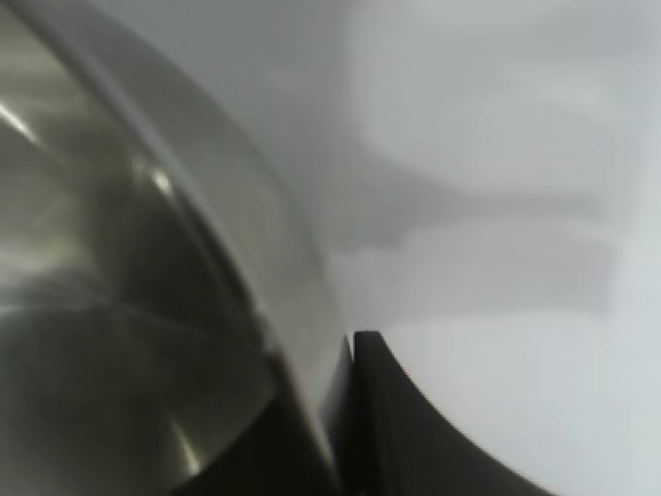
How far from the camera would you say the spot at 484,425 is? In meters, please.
0.200

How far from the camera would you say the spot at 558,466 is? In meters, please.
0.193

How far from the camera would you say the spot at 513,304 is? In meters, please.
0.191

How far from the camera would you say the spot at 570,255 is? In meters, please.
0.183

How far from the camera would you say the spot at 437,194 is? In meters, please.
0.194

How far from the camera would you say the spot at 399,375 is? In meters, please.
0.097

